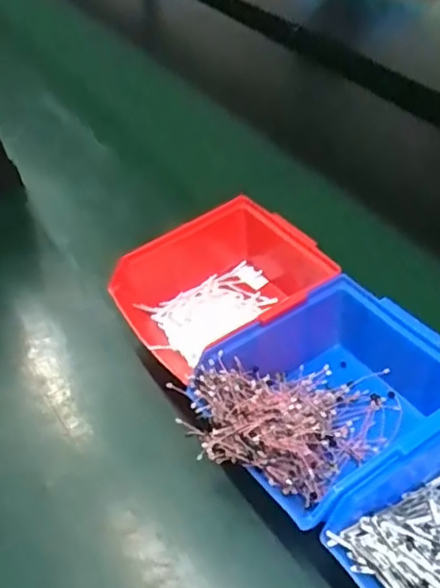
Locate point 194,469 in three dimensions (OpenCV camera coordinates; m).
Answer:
(-0.017, 0.113, 0.374)

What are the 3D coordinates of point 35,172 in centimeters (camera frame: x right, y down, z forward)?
(-20.4, -13.3, 66.2)

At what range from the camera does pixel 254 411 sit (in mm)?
355

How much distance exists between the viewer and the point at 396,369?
402mm

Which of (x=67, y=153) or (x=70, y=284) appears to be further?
(x=67, y=153)

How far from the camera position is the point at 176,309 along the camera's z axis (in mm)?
477

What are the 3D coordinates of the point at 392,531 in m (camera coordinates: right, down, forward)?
(0.093, 0.128, 0.313)

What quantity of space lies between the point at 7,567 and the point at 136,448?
0.342 feet

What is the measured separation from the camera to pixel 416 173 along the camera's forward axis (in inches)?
34.40

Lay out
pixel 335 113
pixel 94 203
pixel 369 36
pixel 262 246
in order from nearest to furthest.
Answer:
pixel 262 246, pixel 94 203, pixel 335 113, pixel 369 36

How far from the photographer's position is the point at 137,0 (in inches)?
52.10

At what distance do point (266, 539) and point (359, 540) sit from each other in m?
0.063

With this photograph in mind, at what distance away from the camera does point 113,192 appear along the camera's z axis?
636mm

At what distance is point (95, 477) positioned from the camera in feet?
1.248

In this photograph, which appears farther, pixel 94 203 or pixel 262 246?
pixel 94 203

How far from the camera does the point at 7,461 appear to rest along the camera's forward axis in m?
0.397

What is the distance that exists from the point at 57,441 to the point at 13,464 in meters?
0.033

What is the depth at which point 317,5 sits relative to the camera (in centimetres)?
166.9

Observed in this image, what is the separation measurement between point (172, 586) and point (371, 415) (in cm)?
16.7

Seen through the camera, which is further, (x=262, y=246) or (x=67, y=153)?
(x=67, y=153)

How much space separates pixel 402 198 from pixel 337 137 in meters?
0.134

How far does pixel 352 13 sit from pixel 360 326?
151.7 cm

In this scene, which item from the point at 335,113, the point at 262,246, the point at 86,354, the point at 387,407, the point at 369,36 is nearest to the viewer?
the point at 387,407
